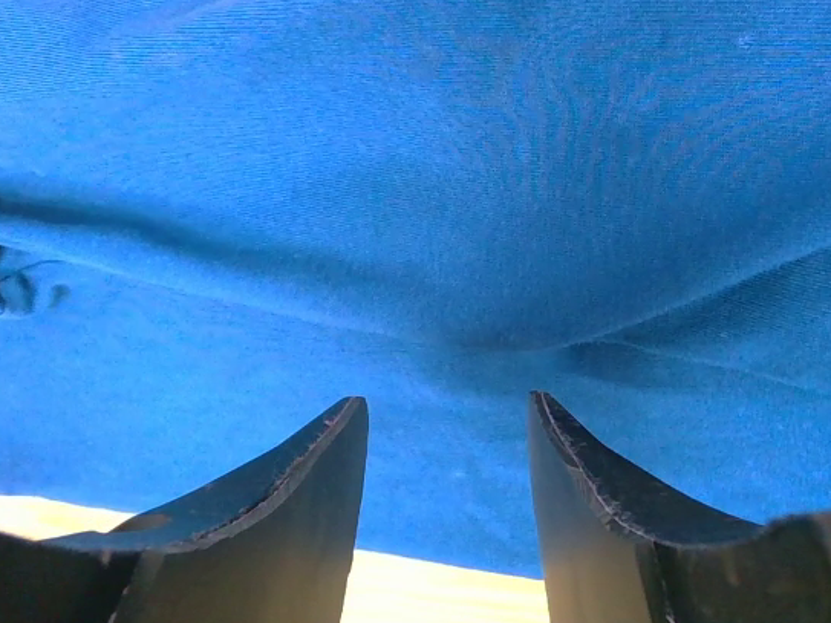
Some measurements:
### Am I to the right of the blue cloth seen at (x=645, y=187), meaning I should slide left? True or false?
false

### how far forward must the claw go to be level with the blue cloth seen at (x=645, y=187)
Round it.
Approx. 3 cm.

